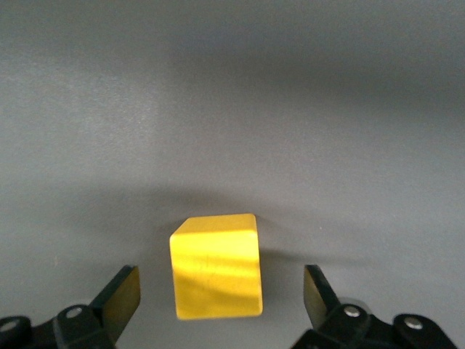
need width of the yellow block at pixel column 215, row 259 4.8cm or so.
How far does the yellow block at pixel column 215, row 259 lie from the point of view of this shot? 15.5cm, roughly.
